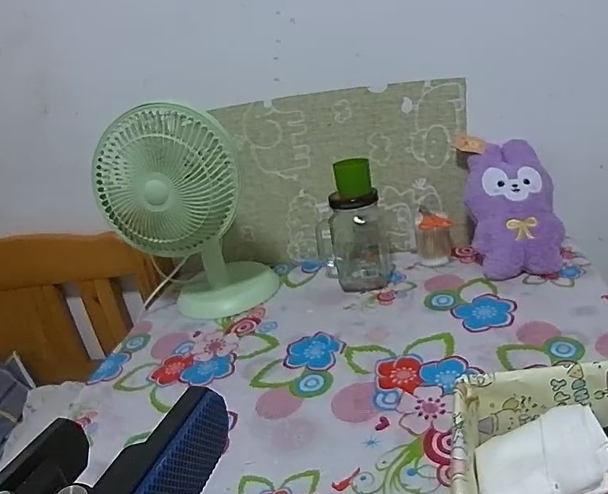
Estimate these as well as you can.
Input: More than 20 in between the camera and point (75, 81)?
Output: yes
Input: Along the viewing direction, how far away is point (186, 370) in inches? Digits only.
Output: 24.1
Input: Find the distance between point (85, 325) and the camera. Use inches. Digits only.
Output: 40.2
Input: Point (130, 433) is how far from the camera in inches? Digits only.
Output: 20.1
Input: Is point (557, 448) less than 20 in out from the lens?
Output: yes
